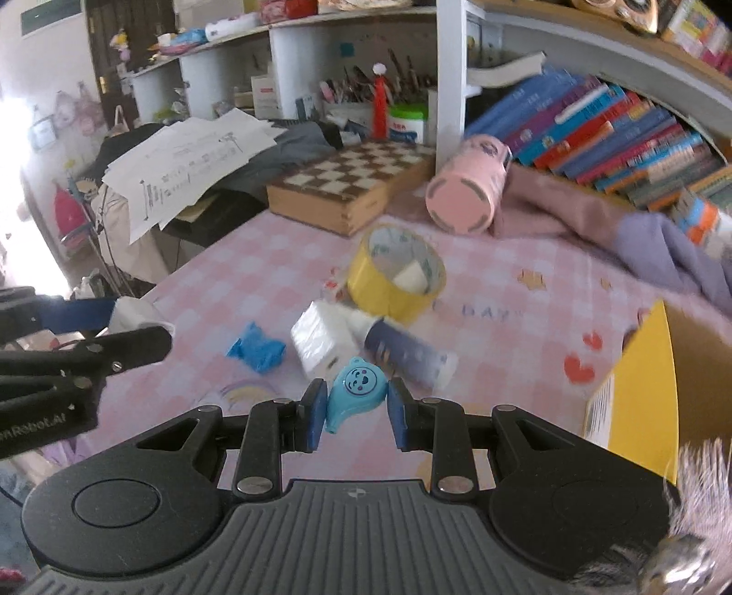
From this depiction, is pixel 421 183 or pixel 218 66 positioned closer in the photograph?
pixel 421 183

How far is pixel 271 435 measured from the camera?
0.251 feet

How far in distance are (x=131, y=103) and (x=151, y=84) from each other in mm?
732

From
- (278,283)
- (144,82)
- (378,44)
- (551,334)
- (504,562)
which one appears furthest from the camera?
(144,82)

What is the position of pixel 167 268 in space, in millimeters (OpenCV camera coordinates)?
(-378, -72, 617)

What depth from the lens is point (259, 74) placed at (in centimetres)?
90.7

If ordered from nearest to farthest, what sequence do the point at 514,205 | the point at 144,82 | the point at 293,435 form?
the point at 293,435 → the point at 514,205 → the point at 144,82

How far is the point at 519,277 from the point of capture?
356 millimetres

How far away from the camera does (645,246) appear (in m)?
0.33

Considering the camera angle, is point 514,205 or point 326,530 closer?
point 326,530

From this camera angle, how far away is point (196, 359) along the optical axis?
0.29 metres

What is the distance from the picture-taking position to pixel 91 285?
42.29 inches

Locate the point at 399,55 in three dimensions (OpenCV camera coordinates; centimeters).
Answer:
(11.0, -60.6, 66.5)

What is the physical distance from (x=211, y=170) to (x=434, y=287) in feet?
1.45

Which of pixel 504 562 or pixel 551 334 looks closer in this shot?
pixel 504 562

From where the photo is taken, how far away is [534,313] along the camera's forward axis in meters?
0.32

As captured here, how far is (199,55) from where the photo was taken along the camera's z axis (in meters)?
0.76

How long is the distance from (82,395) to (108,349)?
0.04 metres

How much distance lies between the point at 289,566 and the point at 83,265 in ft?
8.35

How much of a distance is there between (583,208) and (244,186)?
0.50 metres

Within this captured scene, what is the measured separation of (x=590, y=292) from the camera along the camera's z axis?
0.33 m

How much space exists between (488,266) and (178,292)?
36.5 cm

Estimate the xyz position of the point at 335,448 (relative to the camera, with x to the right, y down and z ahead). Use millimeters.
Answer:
(-14, 103, 229)
